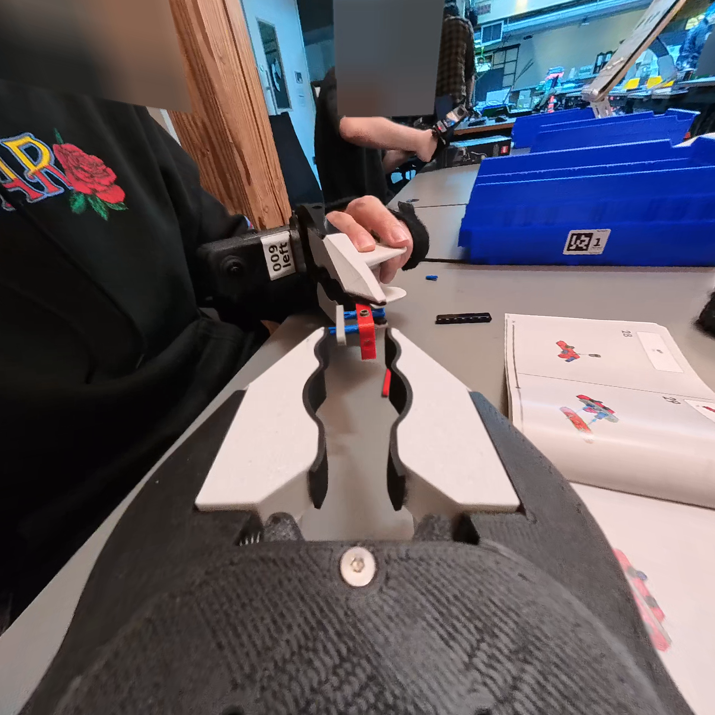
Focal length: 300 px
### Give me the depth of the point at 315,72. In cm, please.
The point at 315,72 sits about 423.0 cm away.

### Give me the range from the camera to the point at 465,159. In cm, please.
Close to 111.4 cm.

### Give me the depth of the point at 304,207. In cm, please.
21.6 cm.

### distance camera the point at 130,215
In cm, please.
27.5 cm.

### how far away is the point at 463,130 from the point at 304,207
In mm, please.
2773 mm or so.

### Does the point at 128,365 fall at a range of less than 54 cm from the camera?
yes

